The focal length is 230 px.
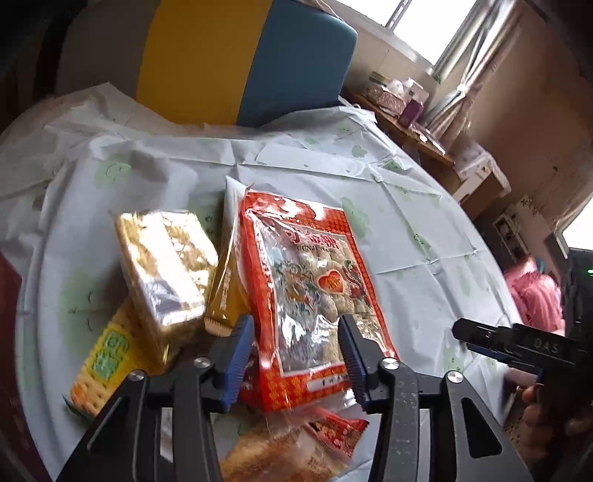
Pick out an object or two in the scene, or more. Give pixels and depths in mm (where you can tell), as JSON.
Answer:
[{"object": "small red-wrapped pastry", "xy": [296, 445], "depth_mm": 102}, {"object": "yellow cracker pack", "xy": [103, 366]}, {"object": "gold foil packet", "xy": [226, 292], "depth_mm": 137}, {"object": "clear window", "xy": [311, 281]}]

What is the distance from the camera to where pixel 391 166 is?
1.725 ft

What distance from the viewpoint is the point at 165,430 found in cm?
8.8

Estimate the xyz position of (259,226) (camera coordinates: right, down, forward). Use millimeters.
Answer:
(-29, -25, 181)

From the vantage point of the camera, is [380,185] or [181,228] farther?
[380,185]

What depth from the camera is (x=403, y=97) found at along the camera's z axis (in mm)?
808

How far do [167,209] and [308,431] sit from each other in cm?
21.0

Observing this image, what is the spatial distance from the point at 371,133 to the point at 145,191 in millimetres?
663

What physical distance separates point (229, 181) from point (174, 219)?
8.2 cm

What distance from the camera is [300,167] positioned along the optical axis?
29.8cm

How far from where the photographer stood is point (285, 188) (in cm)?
26.0

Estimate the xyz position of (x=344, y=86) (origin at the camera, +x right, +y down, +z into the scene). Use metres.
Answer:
(0.257, -0.895, 0.917)

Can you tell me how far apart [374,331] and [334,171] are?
0.243m

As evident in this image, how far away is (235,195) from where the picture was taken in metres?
0.200

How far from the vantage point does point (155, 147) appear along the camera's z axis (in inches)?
8.69

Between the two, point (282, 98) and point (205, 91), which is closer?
point (205, 91)

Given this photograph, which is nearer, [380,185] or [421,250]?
[421,250]

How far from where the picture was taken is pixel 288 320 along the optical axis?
14.7 centimetres
